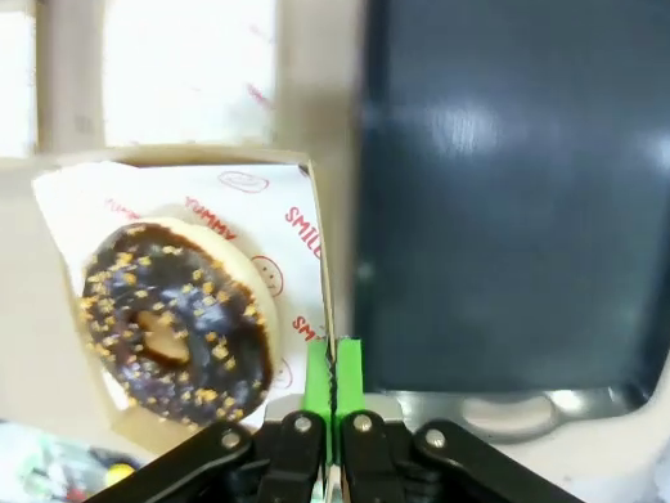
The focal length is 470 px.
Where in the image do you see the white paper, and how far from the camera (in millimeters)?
[286,232], 156 millimeters

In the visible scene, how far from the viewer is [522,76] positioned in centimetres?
29.3

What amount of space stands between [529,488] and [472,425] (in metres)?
0.329

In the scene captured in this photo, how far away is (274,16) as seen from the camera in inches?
11.73

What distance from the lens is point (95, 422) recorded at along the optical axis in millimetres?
447

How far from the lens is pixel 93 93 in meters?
0.325

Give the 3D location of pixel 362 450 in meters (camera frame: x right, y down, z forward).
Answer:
(0.006, 0.042, 0.092)

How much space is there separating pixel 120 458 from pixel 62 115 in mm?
554

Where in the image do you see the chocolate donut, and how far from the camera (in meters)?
(176, 322), 0.163 meters

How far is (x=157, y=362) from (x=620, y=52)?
14.07 inches

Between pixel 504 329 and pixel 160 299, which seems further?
pixel 504 329

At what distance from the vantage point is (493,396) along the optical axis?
0.385 m

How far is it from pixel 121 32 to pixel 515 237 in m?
0.340

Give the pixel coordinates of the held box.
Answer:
(183, 158)

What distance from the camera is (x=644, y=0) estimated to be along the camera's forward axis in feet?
0.861

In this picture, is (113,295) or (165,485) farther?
(113,295)

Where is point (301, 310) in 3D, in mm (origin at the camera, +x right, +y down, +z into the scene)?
(-12, 21, 165)

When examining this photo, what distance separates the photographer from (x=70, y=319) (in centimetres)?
40.1

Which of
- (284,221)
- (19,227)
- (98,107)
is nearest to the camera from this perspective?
(284,221)

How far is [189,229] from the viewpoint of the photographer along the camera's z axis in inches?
6.12
